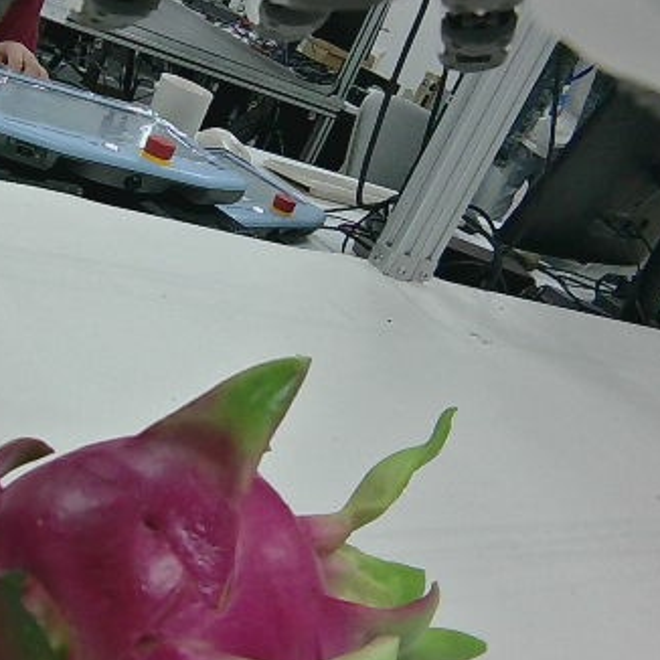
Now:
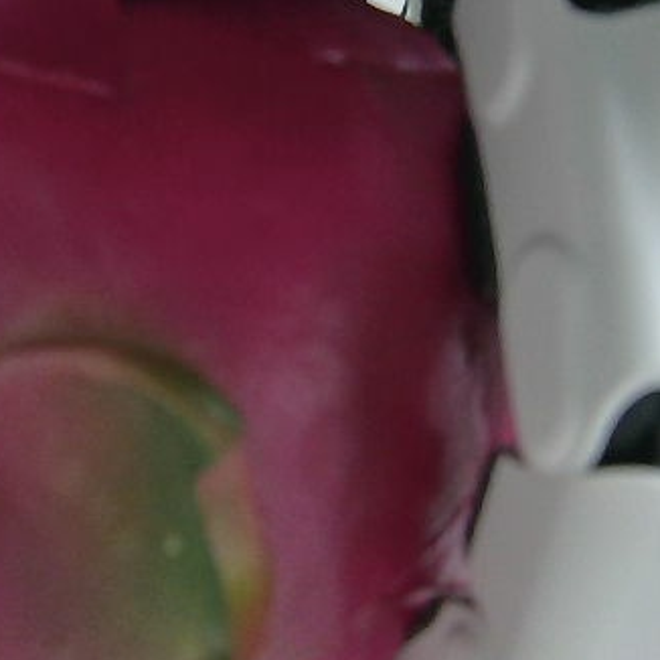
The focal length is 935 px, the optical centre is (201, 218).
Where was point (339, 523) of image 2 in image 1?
out of view
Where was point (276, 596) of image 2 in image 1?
out of view
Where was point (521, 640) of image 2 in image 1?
out of view
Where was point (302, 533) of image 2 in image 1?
out of view
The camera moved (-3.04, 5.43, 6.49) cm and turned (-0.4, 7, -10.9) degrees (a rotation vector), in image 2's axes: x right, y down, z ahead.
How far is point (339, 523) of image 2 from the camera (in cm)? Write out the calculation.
Same point in image 1: out of view, so can't triangulate
Depth ~ 8.2 cm
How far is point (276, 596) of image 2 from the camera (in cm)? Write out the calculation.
Same point in image 1: out of view, so can't triangulate
Depth ~ 8.0 cm
